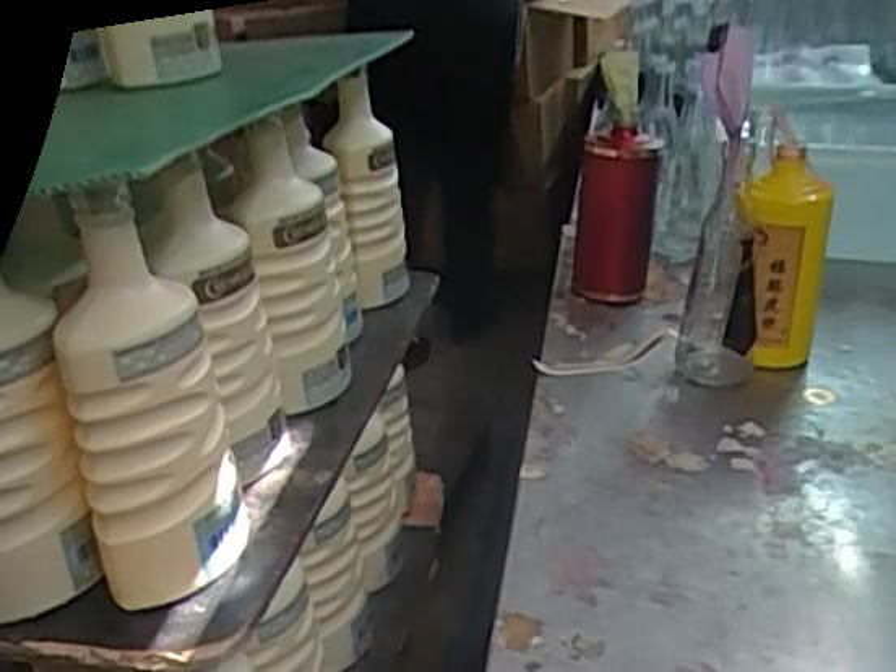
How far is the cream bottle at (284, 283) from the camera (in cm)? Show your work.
Opposite edges: (253, 123), (331, 402)
Actual span ≈ 22.0 cm
Span in the image = √((331 - 253)² + (402 - 123)²) = 290 px
Focal length ≈ 920 px
Depth = focal length · actual span / span in the image = 920 · 22.0 / 290 = 69.8 cm
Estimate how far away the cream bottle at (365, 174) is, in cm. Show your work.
Opposite edges: (344, 78), (394, 302)
Actual span ≈ 21.2 cm
Span in the image = √((394 - 344)² + (302 - 78)²) = 230 px
Depth = focal length · actual span / span in the image = 920 · 21.2 / 230 = 84.8 cm
